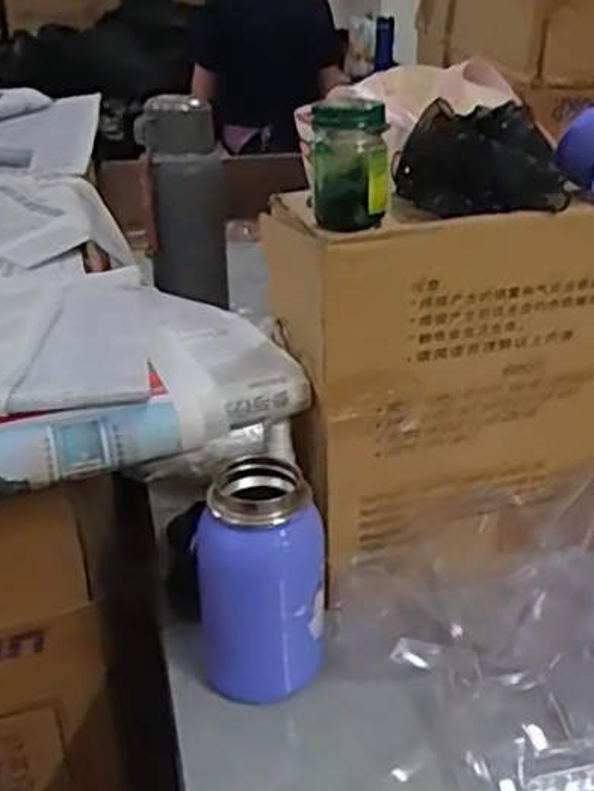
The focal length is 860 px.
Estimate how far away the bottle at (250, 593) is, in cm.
52.0
